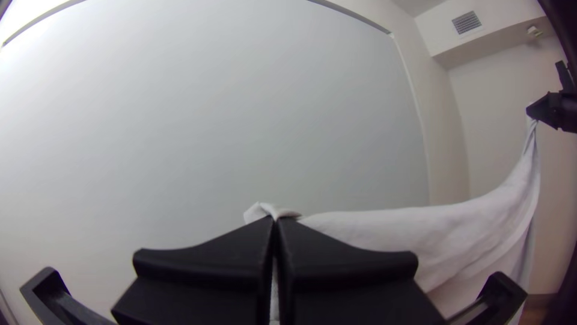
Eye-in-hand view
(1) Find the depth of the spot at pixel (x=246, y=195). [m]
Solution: About 0.441 m.
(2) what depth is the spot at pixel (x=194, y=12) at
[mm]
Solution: About 414 mm.
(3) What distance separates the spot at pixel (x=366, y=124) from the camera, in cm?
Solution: About 60.8 cm.
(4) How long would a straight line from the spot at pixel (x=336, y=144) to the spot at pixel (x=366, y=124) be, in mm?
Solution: About 154 mm.
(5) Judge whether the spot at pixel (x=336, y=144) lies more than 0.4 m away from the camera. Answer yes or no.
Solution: Yes.
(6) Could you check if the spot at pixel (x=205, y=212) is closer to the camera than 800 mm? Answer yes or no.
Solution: Yes.
